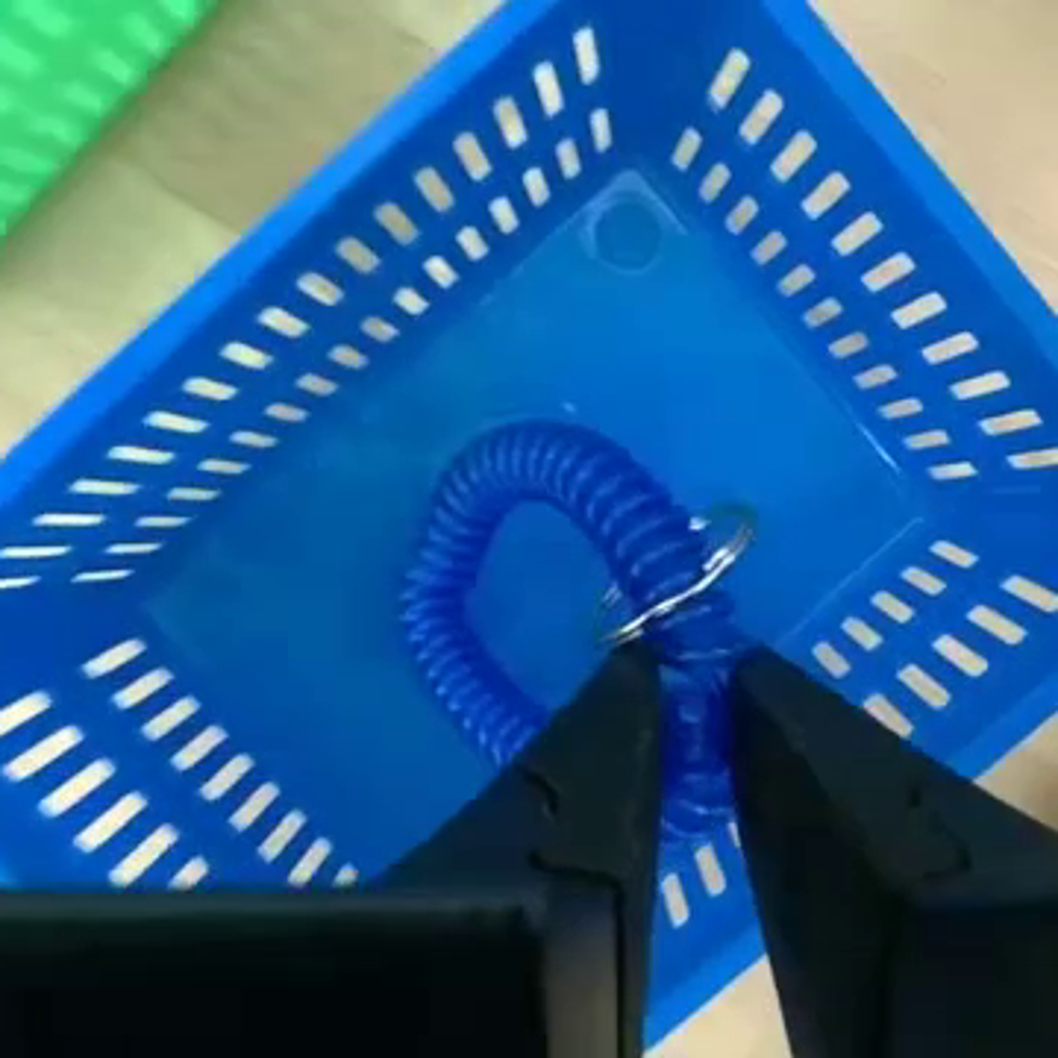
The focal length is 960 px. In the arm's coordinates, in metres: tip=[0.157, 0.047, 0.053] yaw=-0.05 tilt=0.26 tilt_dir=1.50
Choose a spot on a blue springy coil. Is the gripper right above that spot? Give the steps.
Blue springy coil: pixel (556, 574)
Spot straight below the gripper: (705, 686)
Offset right in the picture ~ -0.021 m
Offset up in the picture ~ 0.001 m
Picture right, in the arm's axes = (cos(yaw), sin(yaw)) = (cos(-0.05), sin(-0.05)) = (0.999, -0.050)
Picture up, in the arm's axes = (-sin(yaw), cos(yaw)) = (0.050, 0.999)
Move = offset right * picture right + offset up * picture up = -0.021 * (0.999, -0.050) + 0.001 * (0.050, 0.999) = (-0.021, 0.002) m
Goal = tip + move = (0.157, 0.047) + (-0.021, 0.002) = (0.136, 0.049) m
Distance to move = sqrt((-0.021)**2 + 0.002**2) = 0.021 m
Lined up (within 0.02 m)? 0.021 >= 0.02, so no
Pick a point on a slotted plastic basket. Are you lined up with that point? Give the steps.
Slotted plastic basket: pixel (89, 589)
Spot straight below the gripper: (705, 686)
Offset right in the picture ~ -0.099 m
Offset up in the picture ~ 0.001 m
Picture right, in the arm's axes = (cos(yaw), sin(yaw)) = (cos(-0.05), sin(-0.05)) = (0.999, -0.050)
Picture up, in the arm's axes = (-sin(yaw), cos(yaw)) = (0.050, 0.999)
Move = offset right * picture right + offset up * picture up = -0.099 * (0.999, -0.050) + 0.001 * (0.050, 0.999) = (-0.099, 0.006) m
Goal = tip + move = (0.157, 0.047) + (-0.099, 0.006) = (0.058, 0.053) m
Distance to move = sqrt((-0.099)**2 + 0.006**2) = 0.099 m
Lined up (within 0.02 m)? 0.099 >= 0.02, so no
